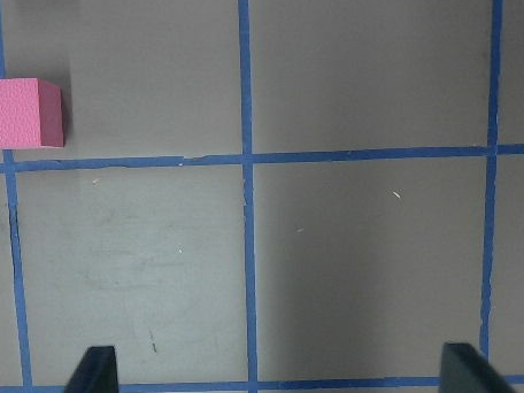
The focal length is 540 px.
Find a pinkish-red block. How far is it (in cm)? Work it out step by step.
Location: (16, 113)
Edges: (16, 78), (18, 148)
Apparent span = √((18 − 16)² + (148 − 78)²) = 70 px
True span ≈ 6.1 cm
Distance = focal length × true span ÷ apparent span = 540 × 6.1 ÷ 70 = 47.1 cm
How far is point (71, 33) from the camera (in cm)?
51.8
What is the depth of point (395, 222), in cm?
53.7
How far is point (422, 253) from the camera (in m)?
0.541
